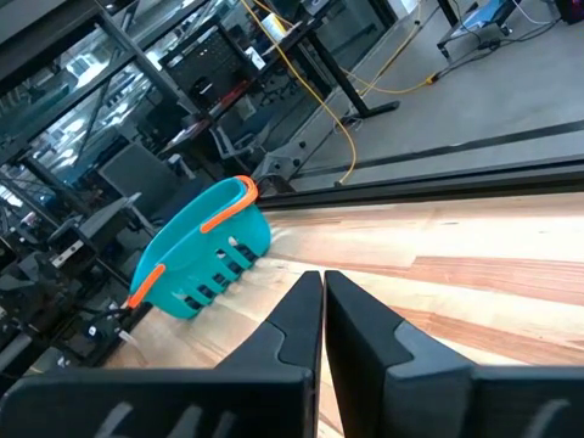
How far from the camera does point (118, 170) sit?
10.115 feet

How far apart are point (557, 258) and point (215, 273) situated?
407 mm

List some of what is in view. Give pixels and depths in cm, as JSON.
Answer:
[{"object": "teal basket", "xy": [202, 256], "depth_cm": 53.2}]

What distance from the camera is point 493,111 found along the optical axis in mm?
2163

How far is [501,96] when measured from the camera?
7.272 feet

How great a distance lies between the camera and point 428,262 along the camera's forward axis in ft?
1.106

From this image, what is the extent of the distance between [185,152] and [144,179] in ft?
1.563

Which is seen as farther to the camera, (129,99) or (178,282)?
(129,99)

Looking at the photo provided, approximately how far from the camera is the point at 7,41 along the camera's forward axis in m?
2.879

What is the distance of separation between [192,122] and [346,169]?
3.650ft

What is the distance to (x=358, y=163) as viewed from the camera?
2829 millimetres

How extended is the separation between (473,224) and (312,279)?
282 mm

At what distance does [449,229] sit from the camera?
0.351m

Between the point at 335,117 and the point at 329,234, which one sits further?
the point at 335,117

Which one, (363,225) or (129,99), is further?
(129,99)

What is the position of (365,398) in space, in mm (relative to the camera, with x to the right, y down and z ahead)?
(13, 31, 69)

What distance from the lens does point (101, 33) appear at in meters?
3.392

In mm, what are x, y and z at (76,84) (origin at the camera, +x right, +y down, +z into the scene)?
(-1843, -1148, 3316)
